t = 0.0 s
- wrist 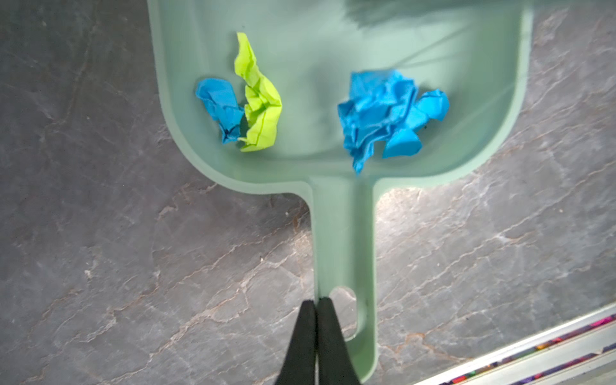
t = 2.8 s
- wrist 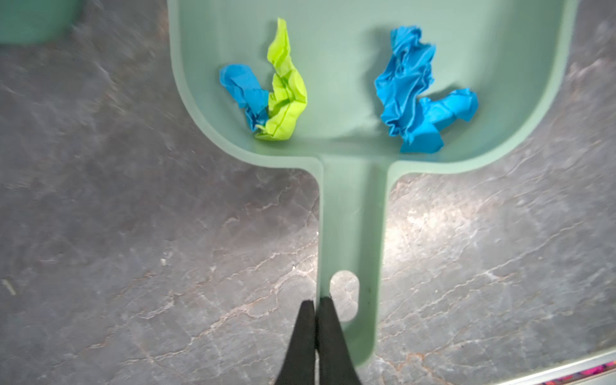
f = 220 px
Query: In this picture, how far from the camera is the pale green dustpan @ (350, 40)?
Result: approx. 13.7 cm
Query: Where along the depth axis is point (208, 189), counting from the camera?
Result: approx. 17.3 cm
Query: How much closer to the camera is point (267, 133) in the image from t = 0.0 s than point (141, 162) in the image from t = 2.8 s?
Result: 6.9 cm
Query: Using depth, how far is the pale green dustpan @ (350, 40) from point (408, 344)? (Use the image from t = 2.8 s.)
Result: approx. 22.0 cm
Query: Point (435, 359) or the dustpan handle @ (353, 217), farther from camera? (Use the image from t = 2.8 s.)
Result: point (435, 359)
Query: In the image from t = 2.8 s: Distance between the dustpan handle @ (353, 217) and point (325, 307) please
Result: approx. 3.6 cm
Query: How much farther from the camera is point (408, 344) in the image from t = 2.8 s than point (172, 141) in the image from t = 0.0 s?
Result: 6.2 cm
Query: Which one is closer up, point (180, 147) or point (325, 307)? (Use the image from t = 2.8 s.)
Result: point (325, 307)
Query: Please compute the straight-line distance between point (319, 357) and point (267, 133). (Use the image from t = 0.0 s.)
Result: approx. 8.6 cm
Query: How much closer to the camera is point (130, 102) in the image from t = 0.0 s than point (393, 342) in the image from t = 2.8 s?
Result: 6.9 cm
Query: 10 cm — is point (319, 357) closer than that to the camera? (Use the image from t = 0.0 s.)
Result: yep
